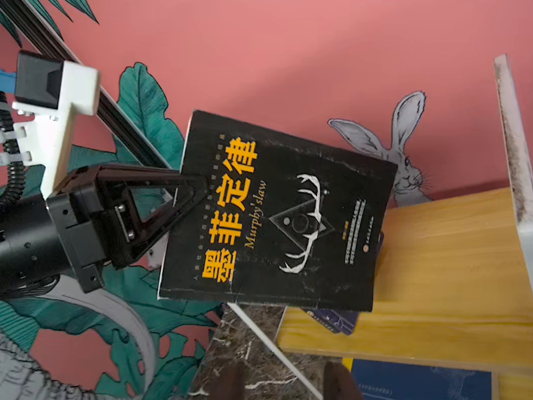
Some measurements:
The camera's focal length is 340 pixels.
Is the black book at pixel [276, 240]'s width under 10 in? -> yes
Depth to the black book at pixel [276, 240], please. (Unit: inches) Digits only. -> 12.1
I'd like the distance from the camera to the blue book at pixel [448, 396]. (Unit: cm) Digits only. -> 41.7
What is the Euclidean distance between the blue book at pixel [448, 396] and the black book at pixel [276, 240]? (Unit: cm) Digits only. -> 30.8
